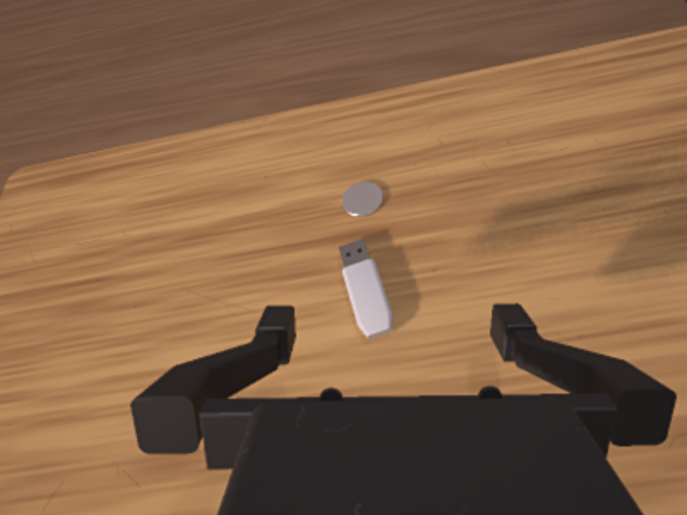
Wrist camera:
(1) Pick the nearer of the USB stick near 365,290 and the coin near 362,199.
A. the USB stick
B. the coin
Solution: A
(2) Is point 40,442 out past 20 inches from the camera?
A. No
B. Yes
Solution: A
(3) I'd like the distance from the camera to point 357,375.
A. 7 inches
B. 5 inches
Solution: A
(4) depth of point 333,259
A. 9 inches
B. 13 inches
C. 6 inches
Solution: A
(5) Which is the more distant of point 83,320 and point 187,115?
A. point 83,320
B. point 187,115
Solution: B
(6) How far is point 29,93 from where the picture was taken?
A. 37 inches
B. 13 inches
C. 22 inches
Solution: B
